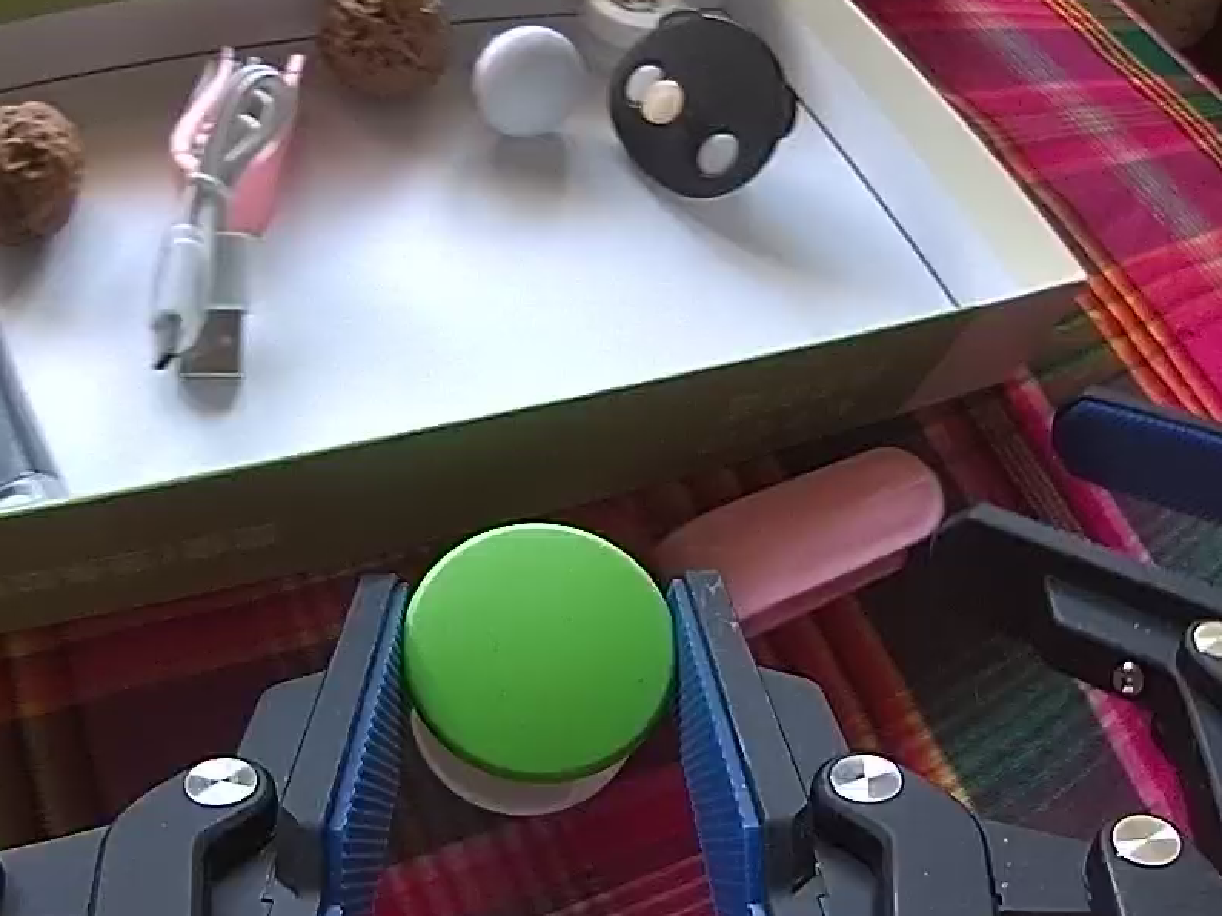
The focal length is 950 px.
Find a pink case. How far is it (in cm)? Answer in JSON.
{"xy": [803, 527], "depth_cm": 14.1}
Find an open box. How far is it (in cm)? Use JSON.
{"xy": [294, 527], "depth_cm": 13.2}
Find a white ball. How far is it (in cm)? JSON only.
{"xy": [532, 77], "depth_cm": 20.6}
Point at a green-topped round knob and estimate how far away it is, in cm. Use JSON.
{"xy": [540, 650], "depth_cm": 10.2}
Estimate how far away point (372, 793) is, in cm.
8.6
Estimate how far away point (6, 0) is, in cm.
18.8
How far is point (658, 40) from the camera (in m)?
0.21
